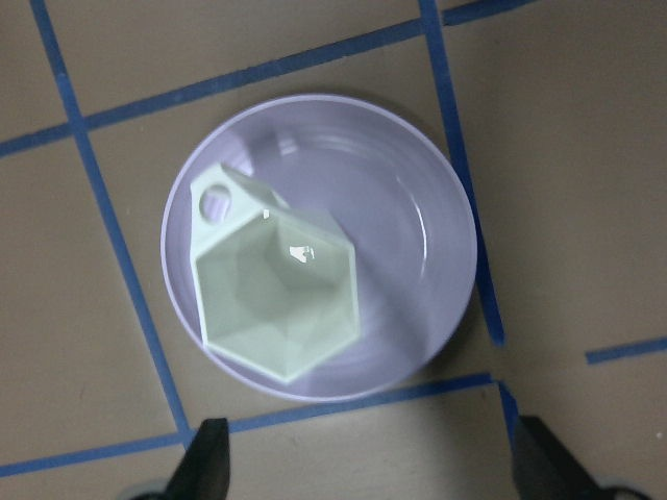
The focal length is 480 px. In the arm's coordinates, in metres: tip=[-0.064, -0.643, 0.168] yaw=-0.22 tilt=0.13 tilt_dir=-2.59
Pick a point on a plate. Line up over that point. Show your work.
Plate: pixel (339, 155)
Spot straight below the gripper: (377, 288)
Error right in the picture ≈ -0.024 m
Error up in the picture ≈ 0.089 m
Picture right, in the arm's axes = (cos(yaw), sin(yaw)) = (cos(-0.22), sin(-0.22)) = (0.976, -0.218)
Picture up, in the arm's axes = (-sin(yaw), cos(yaw)) = (0.218, 0.976)
Move = error right × picture right + error up × picture up = -0.024 × (0.976, -0.218) + 0.089 × (0.218, 0.976) = (-0.004, 0.092) m
Goal = tip + move = (-0.064, -0.643) + (-0.004, 0.092) = (-0.068, -0.551) m
Length of the move = √((-0.004)² + 0.092²) = 0.092 m
Lined up already (within 0.02 m)? 0.092 ≥ 0.02, so no
